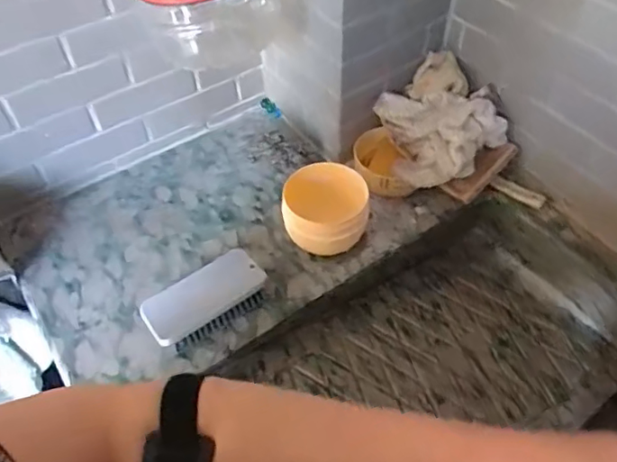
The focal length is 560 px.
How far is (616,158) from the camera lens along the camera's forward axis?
0.66m

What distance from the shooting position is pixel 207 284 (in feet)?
2.04

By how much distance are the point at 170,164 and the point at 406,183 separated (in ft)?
1.10

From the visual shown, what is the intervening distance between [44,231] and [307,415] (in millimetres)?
542

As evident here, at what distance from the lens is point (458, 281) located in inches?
31.42

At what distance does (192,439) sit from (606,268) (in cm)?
59.8

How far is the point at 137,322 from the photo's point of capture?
625 mm

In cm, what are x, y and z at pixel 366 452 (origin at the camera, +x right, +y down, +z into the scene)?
(3.0, 11.6, 29.0)

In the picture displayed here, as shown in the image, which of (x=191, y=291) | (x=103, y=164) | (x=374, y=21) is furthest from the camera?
(x=103, y=164)

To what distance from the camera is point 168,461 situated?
297 mm

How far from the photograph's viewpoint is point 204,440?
0.30 meters

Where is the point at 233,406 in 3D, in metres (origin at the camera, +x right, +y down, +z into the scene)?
(-0.041, 0.097, 0.308)

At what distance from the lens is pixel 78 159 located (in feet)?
2.43

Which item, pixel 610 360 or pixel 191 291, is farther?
pixel 610 360

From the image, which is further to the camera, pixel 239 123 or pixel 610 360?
pixel 239 123

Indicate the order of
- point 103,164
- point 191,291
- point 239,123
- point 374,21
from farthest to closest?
point 239,123 > point 103,164 > point 374,21 > point 191,291

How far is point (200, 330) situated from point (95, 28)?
1.205ft

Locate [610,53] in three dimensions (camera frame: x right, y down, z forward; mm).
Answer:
(328, -193, 600)

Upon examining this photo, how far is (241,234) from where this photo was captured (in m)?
0.71

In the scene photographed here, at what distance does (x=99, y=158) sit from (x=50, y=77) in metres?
0.13

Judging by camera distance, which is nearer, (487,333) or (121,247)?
(121,247)

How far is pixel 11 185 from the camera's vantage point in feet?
2.31

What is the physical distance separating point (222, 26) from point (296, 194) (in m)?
0.21
